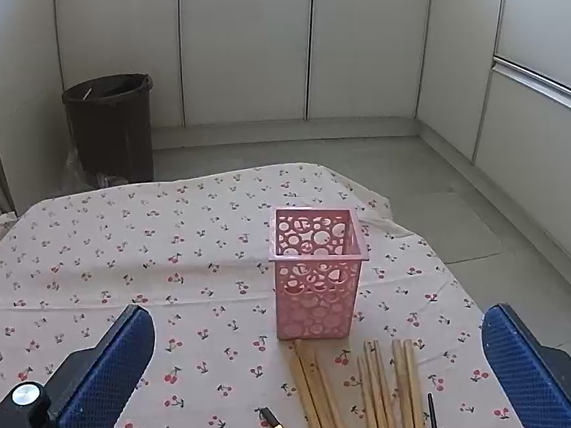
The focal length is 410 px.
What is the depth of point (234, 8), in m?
1.101
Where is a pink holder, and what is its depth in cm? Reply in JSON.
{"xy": [318, 275], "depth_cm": 32.2}
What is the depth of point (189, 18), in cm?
108.2
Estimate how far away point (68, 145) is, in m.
1.094
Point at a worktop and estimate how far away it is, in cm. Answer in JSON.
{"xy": [71, 268], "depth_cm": 40.6}
